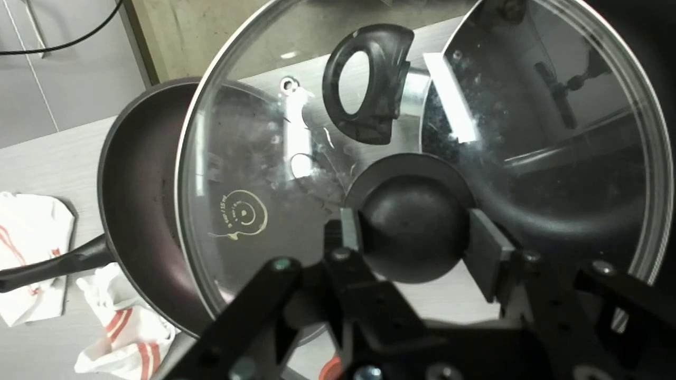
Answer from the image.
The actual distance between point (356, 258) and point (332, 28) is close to 143 mm.
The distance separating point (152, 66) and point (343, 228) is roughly 1781 mm.
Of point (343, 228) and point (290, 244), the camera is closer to point (343, 228).
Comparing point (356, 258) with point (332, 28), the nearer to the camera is point (356, 258).
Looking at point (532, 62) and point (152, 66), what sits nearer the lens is point (532, 62).
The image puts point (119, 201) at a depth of 473 mm.
